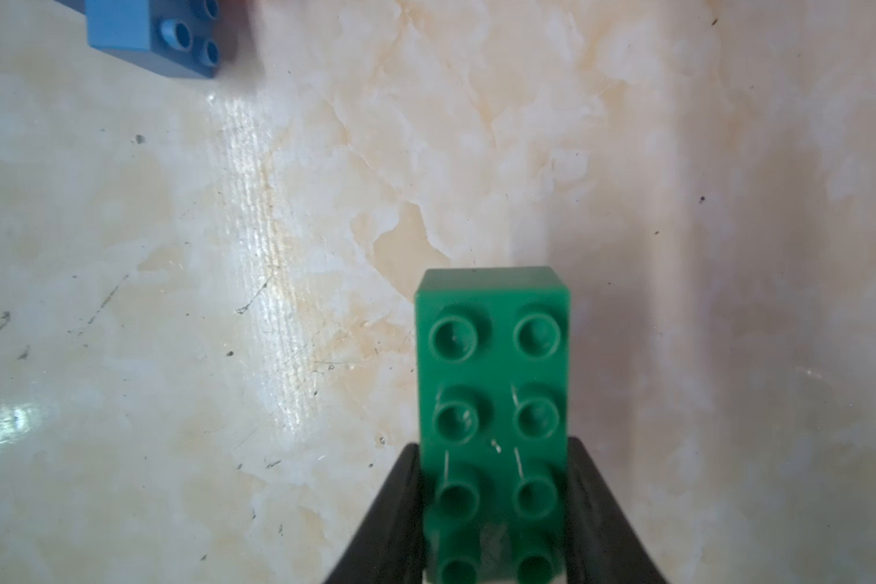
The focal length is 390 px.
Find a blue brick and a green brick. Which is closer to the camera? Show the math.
Blue brick: pixel (152, 12), depth ≈ 12.2 cm
Green brick: pixel (491, 315), depth ≈ 8.1 cm
Compare the depths: 8.1 < 12.2
Closer to the camera: green brick
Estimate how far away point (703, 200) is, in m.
0.179
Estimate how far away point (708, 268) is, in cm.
18.2
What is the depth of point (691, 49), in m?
0.171
